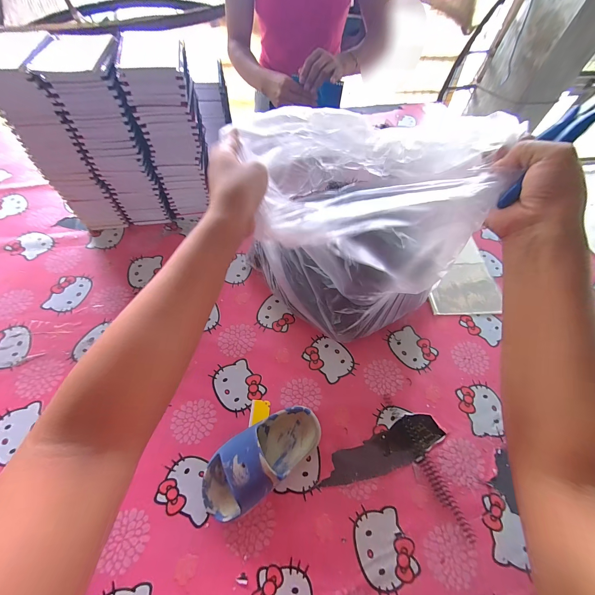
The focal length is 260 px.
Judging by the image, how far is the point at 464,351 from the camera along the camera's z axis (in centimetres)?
48.2

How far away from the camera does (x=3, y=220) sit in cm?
59.6

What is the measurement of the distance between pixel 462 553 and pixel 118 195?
82.5 cm

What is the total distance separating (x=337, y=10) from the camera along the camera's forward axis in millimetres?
782

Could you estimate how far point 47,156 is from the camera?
462 millimetres

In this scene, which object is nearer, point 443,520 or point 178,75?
point 443,520

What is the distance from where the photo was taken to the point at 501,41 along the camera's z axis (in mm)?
1451

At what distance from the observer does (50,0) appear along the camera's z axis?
38.60 inches

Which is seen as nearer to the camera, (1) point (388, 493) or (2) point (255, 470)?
(2) point (255, 470)

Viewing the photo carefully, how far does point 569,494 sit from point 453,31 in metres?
2.019

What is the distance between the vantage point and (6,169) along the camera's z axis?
2.223ft

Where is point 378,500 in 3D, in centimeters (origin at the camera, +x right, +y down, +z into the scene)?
(11.2, 28.3, 36.3)

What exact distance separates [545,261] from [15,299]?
78.7 cm

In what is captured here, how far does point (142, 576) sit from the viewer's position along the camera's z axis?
316 millimetres

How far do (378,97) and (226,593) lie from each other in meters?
2.027

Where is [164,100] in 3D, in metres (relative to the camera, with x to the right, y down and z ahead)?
(-0.219, -0.324, 0.427)

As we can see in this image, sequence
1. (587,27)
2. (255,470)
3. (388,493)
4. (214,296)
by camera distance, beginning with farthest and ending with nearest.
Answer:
(587,27)
(388,493)
(255,470)
(214,296)

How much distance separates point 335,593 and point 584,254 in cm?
44.6

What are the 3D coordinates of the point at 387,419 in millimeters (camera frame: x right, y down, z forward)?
(143, 194, 416)

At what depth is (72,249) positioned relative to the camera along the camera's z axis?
0.560 m

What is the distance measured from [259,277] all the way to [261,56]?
824mm

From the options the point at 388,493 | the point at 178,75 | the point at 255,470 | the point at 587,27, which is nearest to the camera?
the point at 255,470

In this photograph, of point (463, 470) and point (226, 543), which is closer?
point (226, 543)
